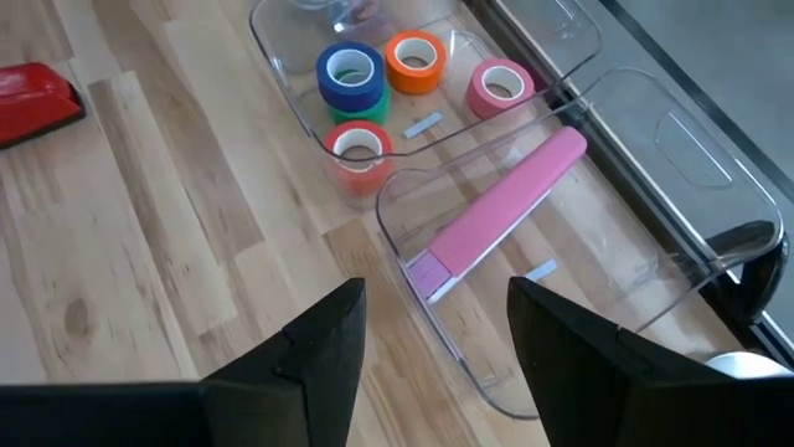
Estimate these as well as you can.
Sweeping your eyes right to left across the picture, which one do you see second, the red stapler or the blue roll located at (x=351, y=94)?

the red stapler

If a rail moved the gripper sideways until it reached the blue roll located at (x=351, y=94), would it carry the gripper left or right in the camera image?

left

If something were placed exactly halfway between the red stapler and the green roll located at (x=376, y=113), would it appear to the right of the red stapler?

yes

